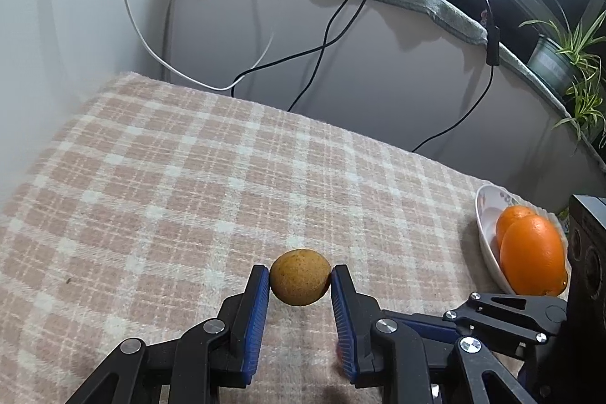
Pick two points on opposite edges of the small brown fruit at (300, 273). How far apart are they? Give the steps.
Real size ~ 2.5 cm
Edges: (300, 249), (300, 305)
Apparent size = 305 - 249 = 56 px
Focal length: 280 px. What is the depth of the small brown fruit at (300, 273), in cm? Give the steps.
Depth = focal length * real size / apparent size = 280 * 2.5 / 56 = 12.5 cm
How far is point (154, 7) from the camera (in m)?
0.268
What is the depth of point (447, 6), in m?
0.296
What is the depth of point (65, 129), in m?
0.171
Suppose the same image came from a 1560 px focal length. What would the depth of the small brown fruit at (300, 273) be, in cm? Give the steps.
Depth = focal length * real size / apparent size = 1560 * 2.5 / 56 = 69.6 cm
